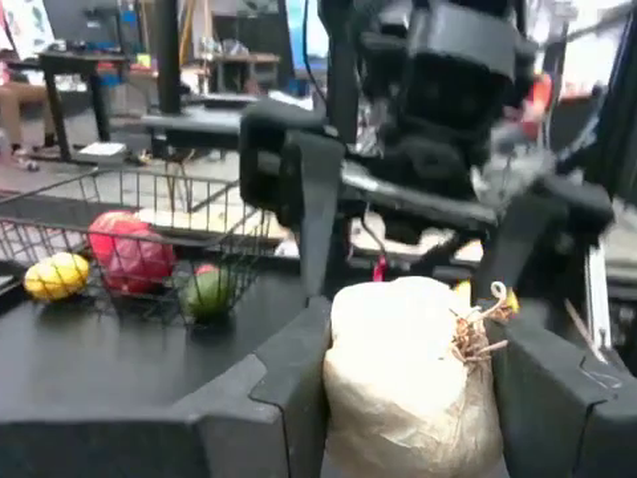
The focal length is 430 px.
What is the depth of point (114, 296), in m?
0.549
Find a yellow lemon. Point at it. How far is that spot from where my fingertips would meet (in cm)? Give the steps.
Where the fingertips would meet: at (407, 318), depth ≈ 11.0 cm
Yellow lemon: at (55, 278), depth ≈ 51.2 cm
Ahead = object depth − fingertip depth = 51.2 − 11.0 = 40.2 cm
Right of the fingertips ≈ -38.5 cm
Down from the fingertips ≈ 2.3 cm
Straight-line distance = √(ahead² + right² + down²) = √(40.2² + (-38.5)² + 2.3²) = 55.7 cm
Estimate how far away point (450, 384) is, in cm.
8.1
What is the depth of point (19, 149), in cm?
403.3
